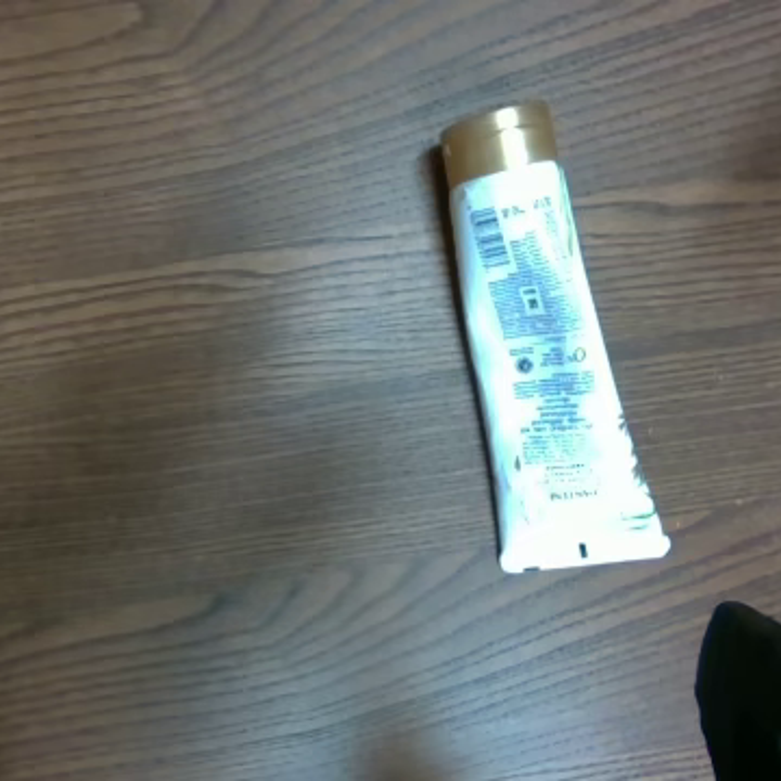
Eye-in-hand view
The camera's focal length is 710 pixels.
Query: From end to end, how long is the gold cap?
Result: 5cm
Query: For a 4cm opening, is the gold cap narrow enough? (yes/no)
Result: Yes
